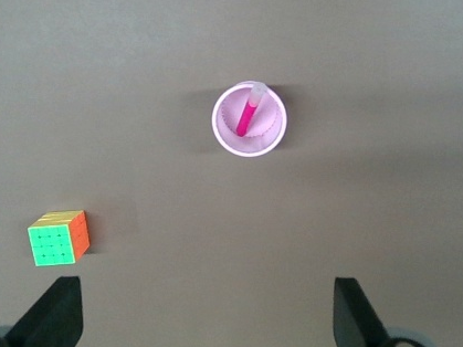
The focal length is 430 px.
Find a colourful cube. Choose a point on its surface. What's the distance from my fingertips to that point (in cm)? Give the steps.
Where the fingertips would meet: at (208, 303), depth ≈ 16.4 cm
Colourful cube: at (58, 238), depth ≈ 60.8 cm
Ahead = object depth − fingertip depth = 60.8 − 16.4 = 44.4 cm
Right of the fingertips ≈ -24.2 cm
Down from the fingertips ≈ 7.5 cm
Straight-line distance = √(ahead² + right² + down²) = √(44.4² + (-24.2)² + 7.5²) = 51.1 cm
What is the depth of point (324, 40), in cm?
59.4
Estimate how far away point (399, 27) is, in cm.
58.6
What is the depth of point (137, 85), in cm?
61.8
